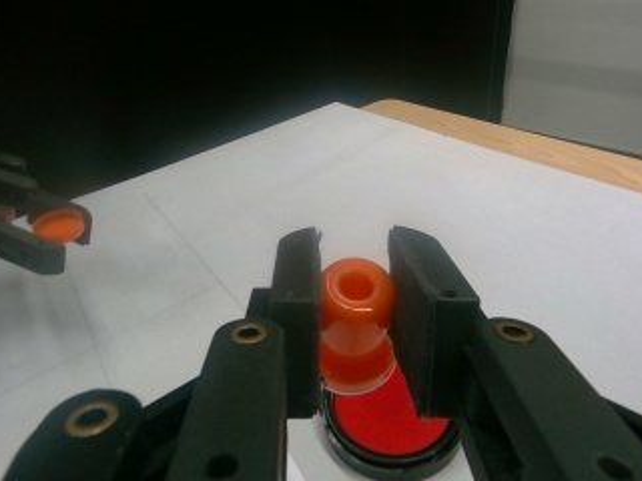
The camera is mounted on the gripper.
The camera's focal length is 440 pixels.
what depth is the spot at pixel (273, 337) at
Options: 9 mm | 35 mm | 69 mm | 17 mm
69 mm

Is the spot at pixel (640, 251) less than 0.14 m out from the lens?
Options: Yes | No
No

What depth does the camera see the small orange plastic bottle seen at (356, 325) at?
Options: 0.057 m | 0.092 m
0.092 m

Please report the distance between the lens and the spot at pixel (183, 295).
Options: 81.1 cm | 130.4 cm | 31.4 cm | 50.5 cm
31.4 cm

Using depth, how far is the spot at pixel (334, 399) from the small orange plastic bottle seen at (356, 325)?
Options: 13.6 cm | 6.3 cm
13.6 cm

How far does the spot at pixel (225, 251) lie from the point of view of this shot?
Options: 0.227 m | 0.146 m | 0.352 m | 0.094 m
0.352 m

